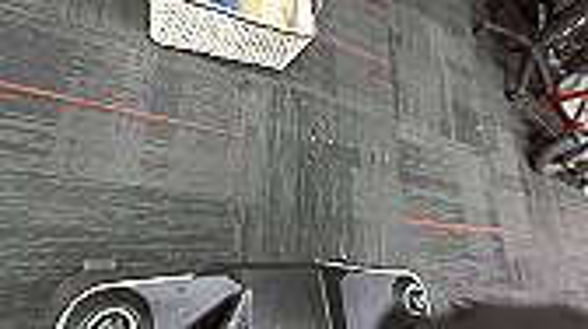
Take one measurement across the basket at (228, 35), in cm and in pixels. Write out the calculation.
Actual span: about 40.5 cm
Opposite edges: (152, 35), (313, 35)
Span in the image = 313 - 152 = 161 px
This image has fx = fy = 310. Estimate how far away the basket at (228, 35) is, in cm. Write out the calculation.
Distance from the camera = focal length * actual span / span in the image = 310 * 40.5 / 161 = 78.0 cm
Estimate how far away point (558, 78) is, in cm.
201.5
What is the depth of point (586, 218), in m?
1.951
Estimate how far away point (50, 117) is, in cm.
64.0
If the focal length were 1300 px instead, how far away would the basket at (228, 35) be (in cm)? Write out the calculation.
Distance from the camera = focal length * actual span / span in the image = 1300 * 40.5 / 161 = 327.0 cm
